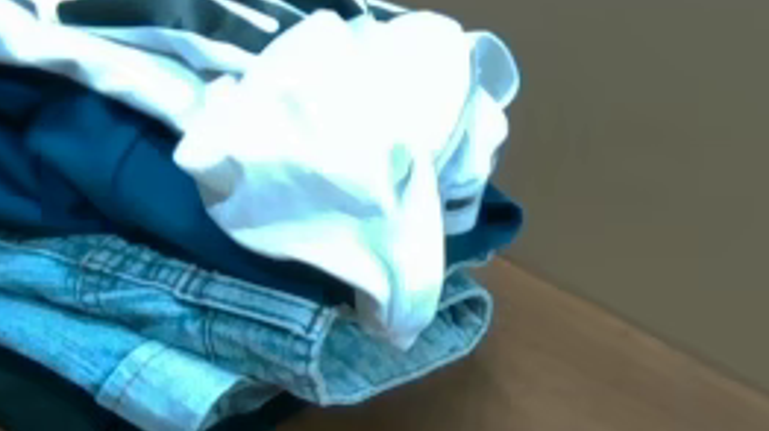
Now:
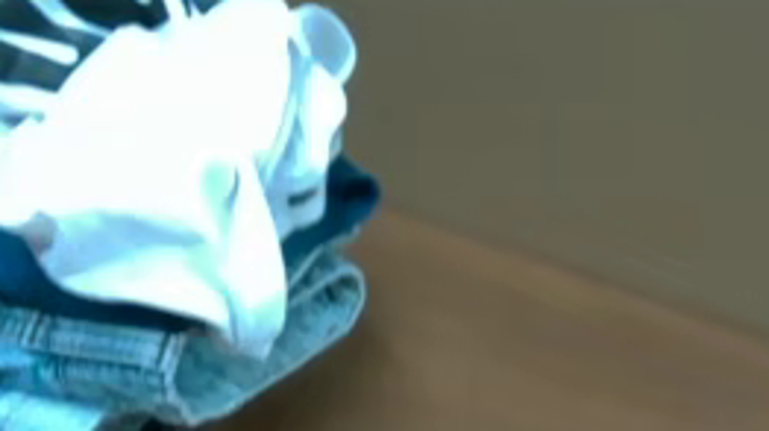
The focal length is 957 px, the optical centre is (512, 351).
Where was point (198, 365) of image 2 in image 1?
[331, 351]
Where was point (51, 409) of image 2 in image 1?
[188, 363]
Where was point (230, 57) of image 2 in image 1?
[413, 57]
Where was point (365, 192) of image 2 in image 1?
[508, 218]
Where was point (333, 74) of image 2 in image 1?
[495, 98]
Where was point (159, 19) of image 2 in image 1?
[352, 12]
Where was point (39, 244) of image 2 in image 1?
[216, 194]
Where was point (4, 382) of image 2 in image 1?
[146, 331]
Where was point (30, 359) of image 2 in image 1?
[180, 309]
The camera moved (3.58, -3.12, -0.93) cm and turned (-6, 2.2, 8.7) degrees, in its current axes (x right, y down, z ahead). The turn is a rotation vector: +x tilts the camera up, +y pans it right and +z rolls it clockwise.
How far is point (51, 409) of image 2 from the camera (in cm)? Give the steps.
Match in image 1: (188, 363)
Lens distortion: small
Corrected for the turn = (188, 363) rotated by (6, -2.2, -8.7) degrees = (144, 315)
Shift in y = 315 − 409 = -94 px
Pixels from centre = 315 − 351 = -36 px
Depth = (focal length × move down − pixels from centre × move ahead) ÷ shift = (957 × (-3.12) − (-36) × (-0.93)) ÷ (-94) = (-2985.84 − 33.48) ÷ (-94) = -3019.32 ÷ (-94) = 32.1 cm
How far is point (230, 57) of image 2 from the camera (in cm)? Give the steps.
Match in image 1: (413, 57)
Lens distortion: small
Corrected for the turn = (413, 57) rotated by (6, -2.2, -8.7) degrees = (318, -36)
Shift in y = -36 − 57 = -93 px
Pixels from centre = -36 − 351 = -387 px
Depth = (focal length × move down − pixels from centre × move ahead) ÷ shift = (957 × (-3.12) − (-387) × (-0.93)) ÷ (-93) = (-2985.84 − 359.91) ÷ (-93) = -3345.75 ÷ (-93) = 36.0 cm
